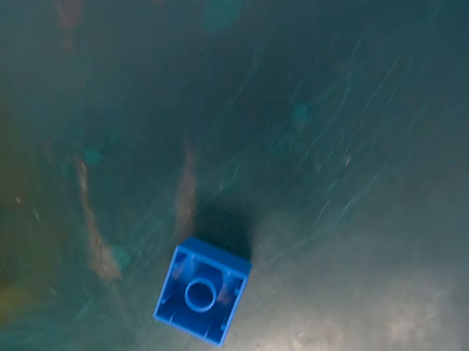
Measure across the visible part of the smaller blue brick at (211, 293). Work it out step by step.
Real span ≈ 3.2 cm
Opposite edges: (166, 276), (237, 304)
Span in the image = √((237 − 166)² + (304 − 276)²) = 76 px
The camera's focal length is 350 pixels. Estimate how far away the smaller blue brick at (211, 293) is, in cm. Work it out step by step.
Distance from the camera = focal length × real span ÷ span in the image = 350 × 3.2 ÷ 76 = 14.7 cm
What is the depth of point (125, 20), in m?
0.153
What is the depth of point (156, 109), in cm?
15.8
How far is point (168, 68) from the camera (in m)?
0.154
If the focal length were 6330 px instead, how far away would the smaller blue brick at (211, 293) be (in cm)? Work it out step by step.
Distance from the camera = focal length × real span ÷ span in the image = 6330 × 3.2 ÷ 76 = 266.5 cm
